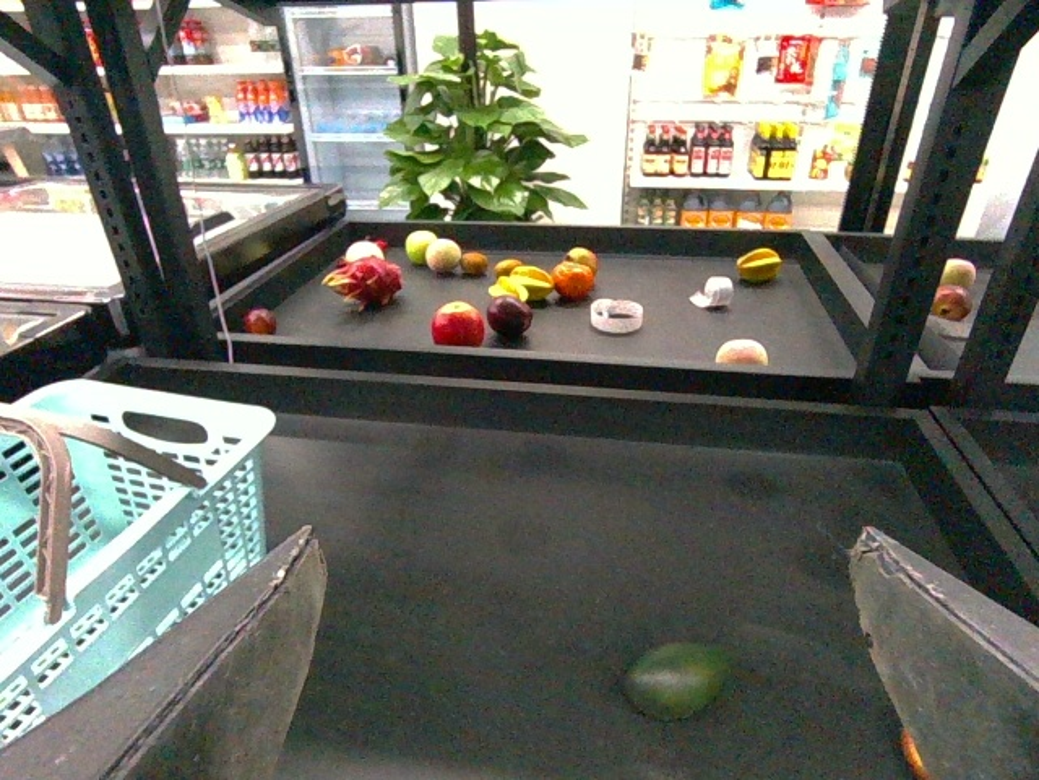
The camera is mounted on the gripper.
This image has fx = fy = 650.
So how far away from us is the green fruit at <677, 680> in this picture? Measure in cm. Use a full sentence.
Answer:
Measured from the camera, the green fruit at <677, 680> is 53.3 centimetres away.
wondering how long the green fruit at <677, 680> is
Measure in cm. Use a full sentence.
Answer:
The object referred to as the green fruit at <677, 680> is roughly 9.5 centimetres long.
